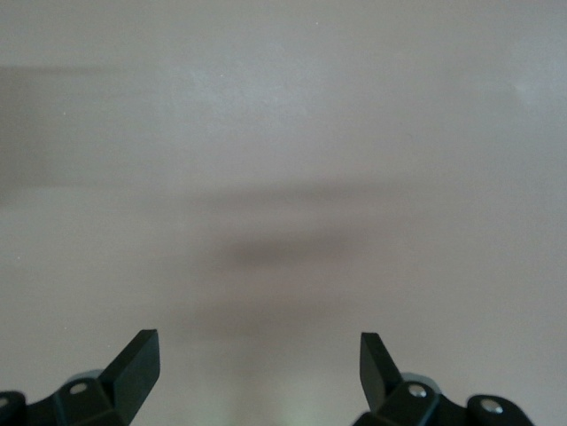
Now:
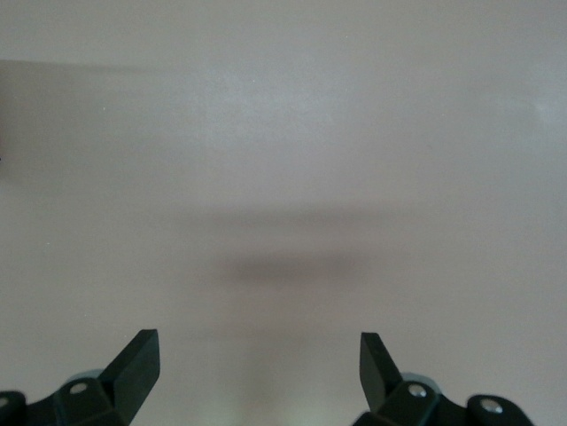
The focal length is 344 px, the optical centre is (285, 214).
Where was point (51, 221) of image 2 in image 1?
[19, 235]
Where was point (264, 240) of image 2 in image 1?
[244, 241]
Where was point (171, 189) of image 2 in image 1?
[143, 194]
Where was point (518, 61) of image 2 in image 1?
[497, 41]
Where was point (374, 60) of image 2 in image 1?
[347, 47]
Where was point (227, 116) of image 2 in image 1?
[196, 114]
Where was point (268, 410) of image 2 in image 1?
[261, 407]
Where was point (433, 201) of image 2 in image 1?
[415, 190]
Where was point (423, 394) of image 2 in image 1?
on the gripper
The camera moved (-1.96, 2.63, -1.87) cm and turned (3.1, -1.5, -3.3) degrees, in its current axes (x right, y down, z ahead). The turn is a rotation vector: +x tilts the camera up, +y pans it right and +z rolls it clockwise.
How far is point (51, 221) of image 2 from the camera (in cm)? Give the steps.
Same point in image 1: (19, 235)
Lens distortion: small
Corrected for the turn = (19, 235) rotated by (-3.1, 1.5, 3.3) degrees = (31, 238)
Disparity in x = 31 - 51 = -20 px
Pixels from centre = 31 - 285 = -254 px
Depth = (focal length * move right - pixels from centre * move ahead) / disparity = (344 * (-1.96) - (-254) * (-1.87)) / (-20) = (-674.24 - 474.98) / (-20) = -1149.22 / (-20) = 57.5 cm
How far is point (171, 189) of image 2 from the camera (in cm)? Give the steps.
Same point in image 1: (143, 194)
Lens distortion: small
Corrected for the turn = (143, 194) rotated by (-3.1, 1.5, 3.3) degrees = (155, 205)
Disparity in x = 155 - 171 = -16 px
Pixels from centre = 155 - 285 = -130 px
Depth = (focal length * move right - pixels from centre * move ahead) / disparity = (344 * (-1.96) - (-130) * (-1.87)) / (-16) = (-674.24 - 243.1) / (-16) = -917.34 / (-16) = 57.3 cm
